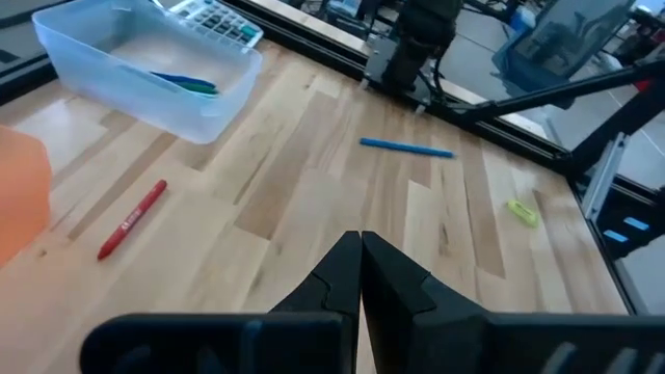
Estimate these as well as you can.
Between point (231, 293) and point (346, 224), the one closer to the camera is point (231, 293).
The additional distance from the camera to point (538, 19), beyond point (314, 213), is 206.0 centimetres.
Comparing how far point (612, 311) and point (159, 81) are from the camera, the farther is point (612, 311).
The estimated depth of point (255, 67) from the camera is 38.0 centimetres.
A string stretched from point (159, 81) to point (346, 224) would measure 22.7 centimetres.
